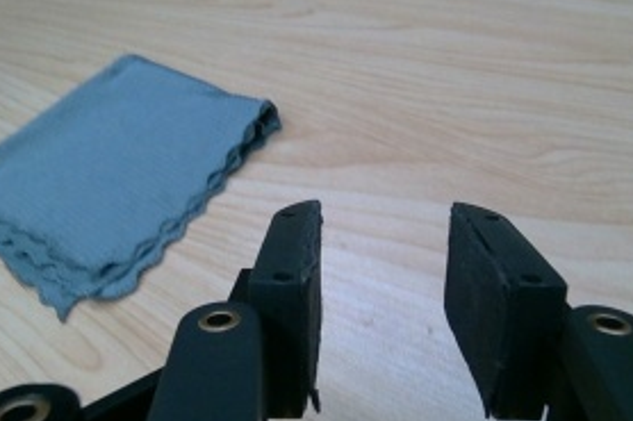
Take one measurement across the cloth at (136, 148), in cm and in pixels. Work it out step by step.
Physical span ≈ 12.5 cm
Endpoints: (7, 263), (211, 84)
Span in pixels = √((211 - 7)² + (263 - 84)²) = 271 px
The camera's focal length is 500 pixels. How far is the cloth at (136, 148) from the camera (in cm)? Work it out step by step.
Distance from the camera = focal length · physical span / span in pixels = 500 · 12.5 / 271 = 23.1 cm
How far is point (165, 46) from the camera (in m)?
0.304
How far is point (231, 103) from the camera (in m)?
0.241
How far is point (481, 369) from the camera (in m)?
0.083
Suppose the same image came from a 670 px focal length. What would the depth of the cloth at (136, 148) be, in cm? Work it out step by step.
Distance from the camera = focal length · physical span / span in pixels = 670 · 12.5 / 271 = 30.9 cm
